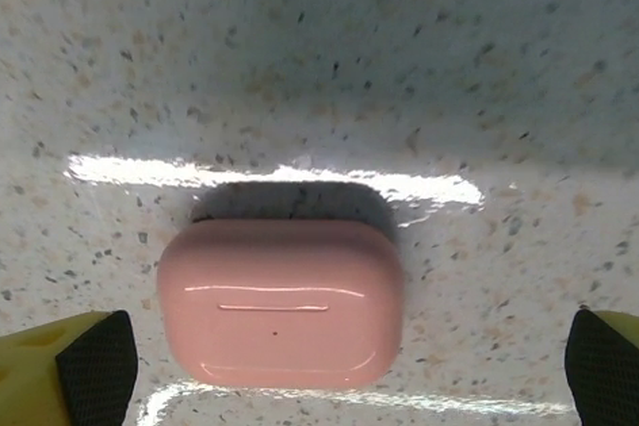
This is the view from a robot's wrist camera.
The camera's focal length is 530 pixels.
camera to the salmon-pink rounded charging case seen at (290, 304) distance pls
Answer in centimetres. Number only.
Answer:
12.2
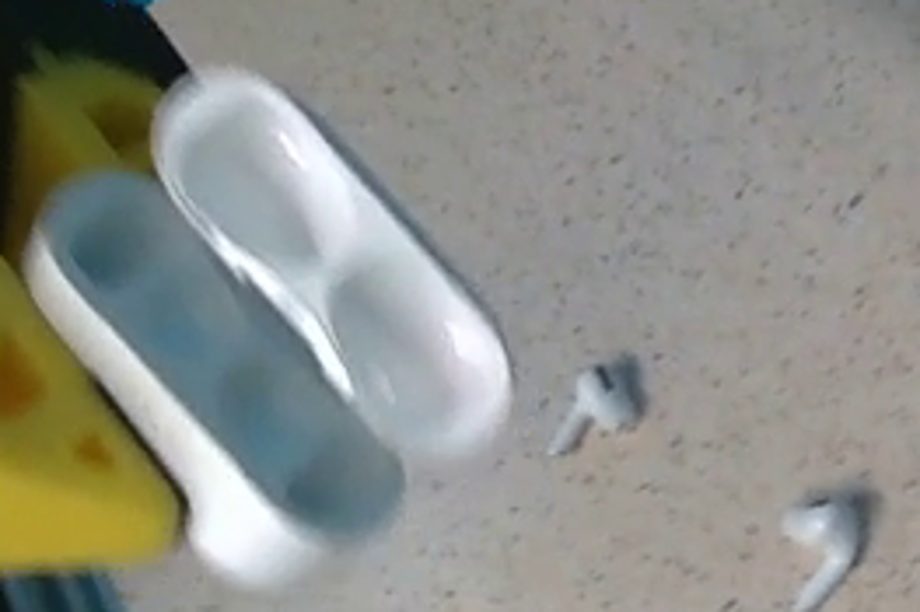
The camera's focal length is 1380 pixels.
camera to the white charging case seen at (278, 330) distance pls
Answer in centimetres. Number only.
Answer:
18.1
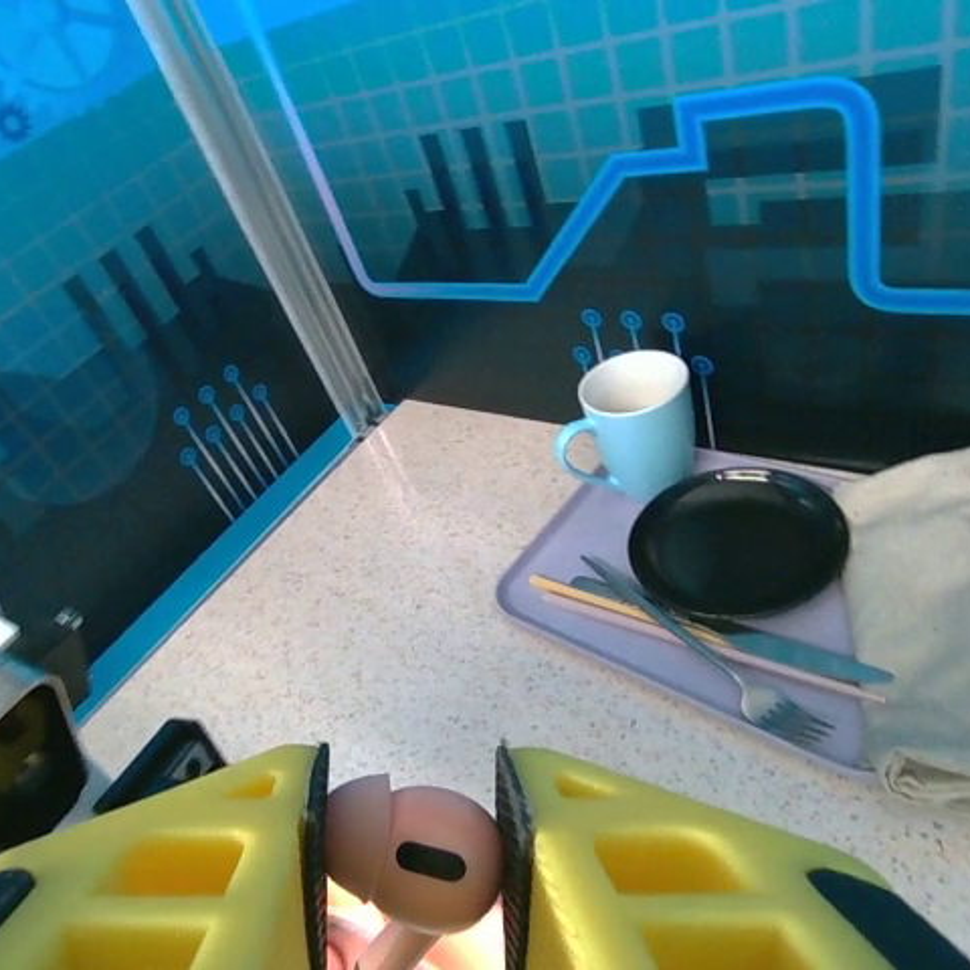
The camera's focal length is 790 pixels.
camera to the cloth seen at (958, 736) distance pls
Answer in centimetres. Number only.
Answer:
40.3
